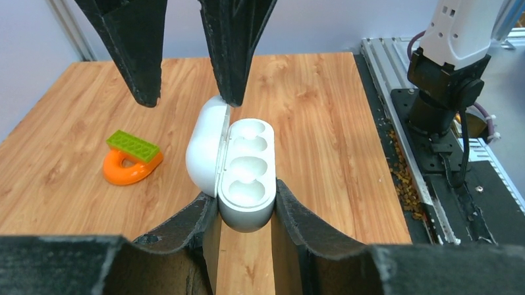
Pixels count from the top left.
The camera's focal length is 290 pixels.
Measured at the fingertips, my distance to the plain white oval case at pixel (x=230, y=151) is 32 mm.
